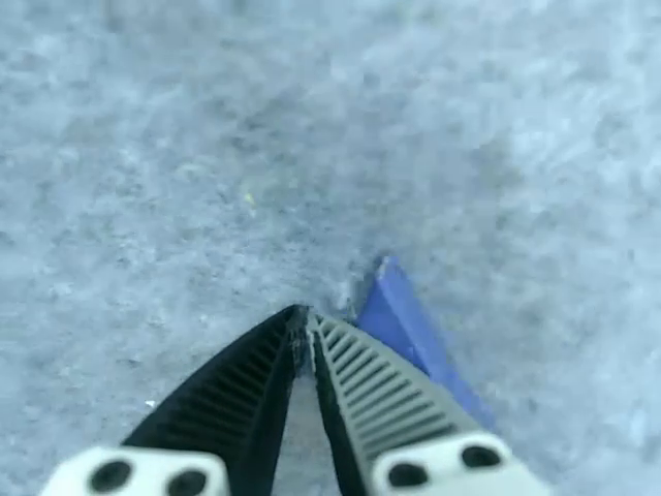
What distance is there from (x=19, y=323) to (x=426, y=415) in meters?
0.116

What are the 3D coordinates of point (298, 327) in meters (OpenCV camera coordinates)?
(-0.009, 0.022, 0.126)

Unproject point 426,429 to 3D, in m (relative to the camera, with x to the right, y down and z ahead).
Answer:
(0.017, 0.033, 0.085)

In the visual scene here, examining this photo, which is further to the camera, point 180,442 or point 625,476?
point 625,476

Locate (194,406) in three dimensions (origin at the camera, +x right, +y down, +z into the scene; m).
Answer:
(-0.027, 0.031, 0.091)

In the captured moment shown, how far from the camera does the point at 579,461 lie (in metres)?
0.167

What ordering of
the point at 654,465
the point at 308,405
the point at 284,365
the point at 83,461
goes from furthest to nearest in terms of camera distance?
the point at 654,465
the point at 308,405
the point at 284,365
the point at 83,461

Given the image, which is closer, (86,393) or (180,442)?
(180,442)

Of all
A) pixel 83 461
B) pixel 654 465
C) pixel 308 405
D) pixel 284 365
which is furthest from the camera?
pixel 654 465

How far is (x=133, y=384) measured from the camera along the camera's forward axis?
144 mm

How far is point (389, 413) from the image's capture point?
0.295 ft

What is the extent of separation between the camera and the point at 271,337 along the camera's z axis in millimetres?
115

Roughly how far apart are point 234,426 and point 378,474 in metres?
0.030

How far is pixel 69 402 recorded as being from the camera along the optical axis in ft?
0.479

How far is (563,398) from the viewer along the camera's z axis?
153mm

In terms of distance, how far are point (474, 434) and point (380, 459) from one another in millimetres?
18

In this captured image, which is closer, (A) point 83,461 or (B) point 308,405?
(A) point 83,461

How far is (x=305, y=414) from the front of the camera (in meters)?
0.141

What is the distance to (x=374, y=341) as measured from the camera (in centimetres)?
11.1

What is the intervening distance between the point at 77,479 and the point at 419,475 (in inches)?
2.06

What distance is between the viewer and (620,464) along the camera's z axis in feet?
0.553

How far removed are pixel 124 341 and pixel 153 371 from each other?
0.042 feet

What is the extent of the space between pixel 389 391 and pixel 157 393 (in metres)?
0.084
